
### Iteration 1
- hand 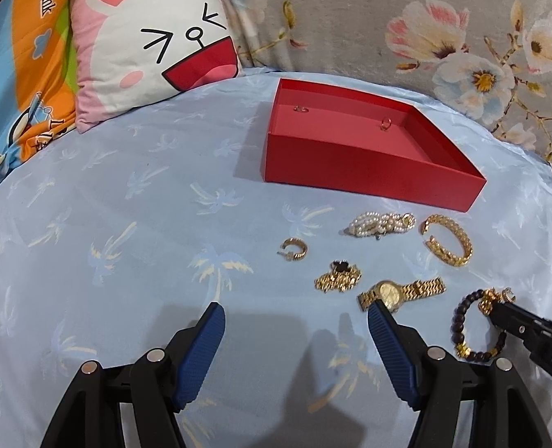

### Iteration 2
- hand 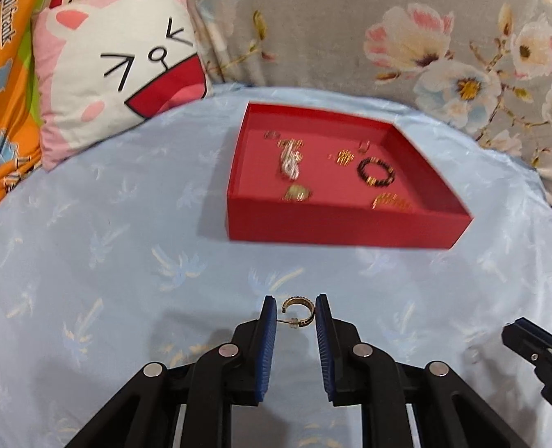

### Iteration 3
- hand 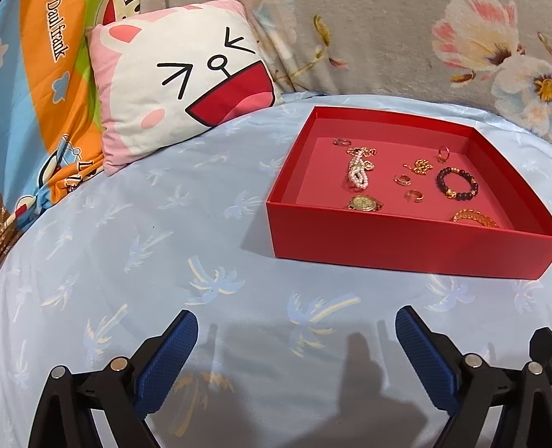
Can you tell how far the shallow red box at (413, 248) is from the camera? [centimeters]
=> That's 14.4cm.
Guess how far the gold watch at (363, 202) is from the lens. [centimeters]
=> 20.2cm from the camera.
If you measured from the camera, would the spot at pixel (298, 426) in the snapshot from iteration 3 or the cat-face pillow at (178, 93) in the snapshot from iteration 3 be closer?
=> The spot at pixel (298, 426) in the snapshot from iteration 3 is nearer the lens.
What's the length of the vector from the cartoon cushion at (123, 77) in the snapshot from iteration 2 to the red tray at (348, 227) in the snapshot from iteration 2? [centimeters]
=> It comes to 40.5cm.
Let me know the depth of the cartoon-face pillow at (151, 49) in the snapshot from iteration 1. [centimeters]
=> Roughly 31.8cm from the viewpoint.
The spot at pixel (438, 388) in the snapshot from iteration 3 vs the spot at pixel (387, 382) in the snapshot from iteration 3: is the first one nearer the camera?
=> Yep
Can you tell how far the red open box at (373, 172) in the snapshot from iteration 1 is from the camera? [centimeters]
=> 21.6cm or so.
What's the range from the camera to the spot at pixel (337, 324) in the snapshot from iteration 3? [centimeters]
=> Looks like 13.9cm.
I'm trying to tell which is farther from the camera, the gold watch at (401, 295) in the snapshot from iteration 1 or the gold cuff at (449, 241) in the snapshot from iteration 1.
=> The gold cuff is the more distant one.
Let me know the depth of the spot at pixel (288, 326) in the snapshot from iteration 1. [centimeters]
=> About 13.7cm from the camera.
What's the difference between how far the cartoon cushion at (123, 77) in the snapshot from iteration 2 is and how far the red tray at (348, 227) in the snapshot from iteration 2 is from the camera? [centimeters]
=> 9.7cm behind.
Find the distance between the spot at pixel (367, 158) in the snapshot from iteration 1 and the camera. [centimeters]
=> Close to 20.6cm.
